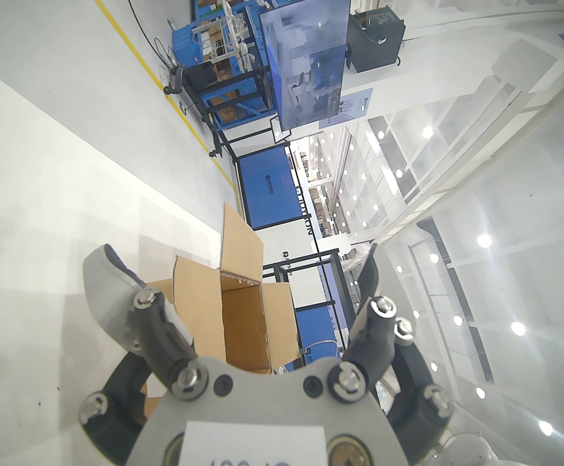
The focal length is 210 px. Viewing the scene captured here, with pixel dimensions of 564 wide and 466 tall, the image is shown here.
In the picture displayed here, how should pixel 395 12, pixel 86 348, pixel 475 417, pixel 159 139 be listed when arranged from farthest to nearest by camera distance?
1. pixel 475 417
2. pixel 395 12
3. pixel 159 139
4. pixel 86 348

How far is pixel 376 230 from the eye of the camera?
218.91 inches

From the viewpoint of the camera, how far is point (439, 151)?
410.5 cm

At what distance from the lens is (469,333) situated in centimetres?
431.6

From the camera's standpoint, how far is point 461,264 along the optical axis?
14.179 feet

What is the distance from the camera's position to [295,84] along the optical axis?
7.641 feet

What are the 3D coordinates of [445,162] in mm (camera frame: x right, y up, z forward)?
(3500, 1471, 4017)

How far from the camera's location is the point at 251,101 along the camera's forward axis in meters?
2.744

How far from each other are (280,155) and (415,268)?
4.381 metres

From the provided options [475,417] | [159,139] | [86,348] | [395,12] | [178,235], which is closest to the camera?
[86,348]

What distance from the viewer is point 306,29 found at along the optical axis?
1.840 metres

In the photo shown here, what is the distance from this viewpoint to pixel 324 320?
3027mm

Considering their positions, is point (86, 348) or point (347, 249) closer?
point (86, 348)

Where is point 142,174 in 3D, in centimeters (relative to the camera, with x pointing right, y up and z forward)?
(-86.1, 41.8, 140.3)

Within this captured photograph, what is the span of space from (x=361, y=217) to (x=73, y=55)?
5.969 meters

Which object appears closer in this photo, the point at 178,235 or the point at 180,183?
the point at 178,235

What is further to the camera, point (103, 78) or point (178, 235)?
point (103, 78)

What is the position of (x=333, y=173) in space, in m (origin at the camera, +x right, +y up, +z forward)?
(1.720, 1.700, 5.671)

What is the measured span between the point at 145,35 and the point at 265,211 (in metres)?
2.569

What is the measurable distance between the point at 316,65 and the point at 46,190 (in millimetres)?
2732

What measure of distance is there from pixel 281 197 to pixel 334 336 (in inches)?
90.16

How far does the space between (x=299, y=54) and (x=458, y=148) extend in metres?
3.771

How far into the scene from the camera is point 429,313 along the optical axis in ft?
16.158
